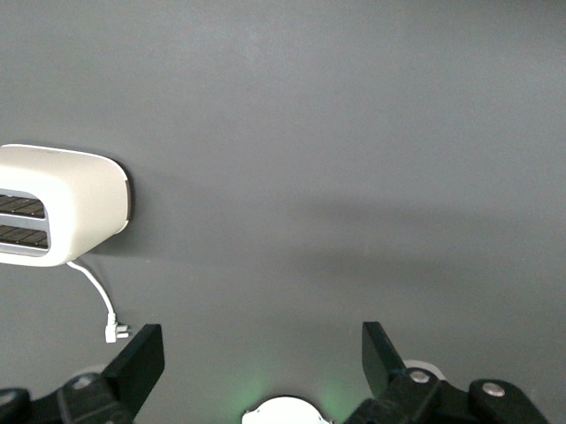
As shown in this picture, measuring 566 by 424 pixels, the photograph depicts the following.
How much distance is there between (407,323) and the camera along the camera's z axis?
61.9 centimetres

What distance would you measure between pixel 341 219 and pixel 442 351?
0.32 m

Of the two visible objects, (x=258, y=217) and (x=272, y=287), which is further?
(x=272, y=287)

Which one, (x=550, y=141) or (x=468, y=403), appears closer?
(x=468, y=403)

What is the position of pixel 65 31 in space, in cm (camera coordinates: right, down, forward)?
(-32.9, -27.5, 50.6)

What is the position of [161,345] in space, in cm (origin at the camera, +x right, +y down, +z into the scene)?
(-5.6, 5.9, 15.4)

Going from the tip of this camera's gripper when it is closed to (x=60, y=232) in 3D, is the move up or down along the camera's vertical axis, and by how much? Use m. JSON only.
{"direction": "up", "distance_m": 0.041}

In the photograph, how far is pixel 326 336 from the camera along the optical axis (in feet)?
2.10

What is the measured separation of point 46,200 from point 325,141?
15.02 inches

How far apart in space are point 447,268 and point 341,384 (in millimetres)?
306

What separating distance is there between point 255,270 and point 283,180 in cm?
17.0

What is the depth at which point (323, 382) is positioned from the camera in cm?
67.1

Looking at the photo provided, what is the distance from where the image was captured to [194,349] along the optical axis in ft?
2.19

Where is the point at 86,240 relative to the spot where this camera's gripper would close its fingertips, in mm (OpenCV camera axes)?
(-262, -28, 300)

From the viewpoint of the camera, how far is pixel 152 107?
1.744ft

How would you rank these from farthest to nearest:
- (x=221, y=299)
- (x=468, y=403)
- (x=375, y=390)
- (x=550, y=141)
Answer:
1. (x=221, y=299)
2. (x=550, y=141)
3. (x=375, y=390)
4. (x=468, y=403)

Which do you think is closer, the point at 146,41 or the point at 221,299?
the point at 146,41

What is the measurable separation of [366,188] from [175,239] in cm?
33.7

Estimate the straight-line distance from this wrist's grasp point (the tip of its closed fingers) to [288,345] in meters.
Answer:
0.52

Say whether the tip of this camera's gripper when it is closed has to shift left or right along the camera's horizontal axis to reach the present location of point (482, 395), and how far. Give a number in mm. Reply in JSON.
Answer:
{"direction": "right", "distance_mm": 65}

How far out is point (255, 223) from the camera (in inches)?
22.81

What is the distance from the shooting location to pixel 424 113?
0.51 m

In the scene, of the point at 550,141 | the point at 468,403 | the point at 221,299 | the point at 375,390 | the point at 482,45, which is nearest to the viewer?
the point at 468,403

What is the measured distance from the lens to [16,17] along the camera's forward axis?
0.51 m

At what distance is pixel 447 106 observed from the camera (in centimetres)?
50.3

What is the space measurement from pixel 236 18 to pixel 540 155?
1.629 ft

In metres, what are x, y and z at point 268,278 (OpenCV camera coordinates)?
(-0.031, 0.112, 0.610)
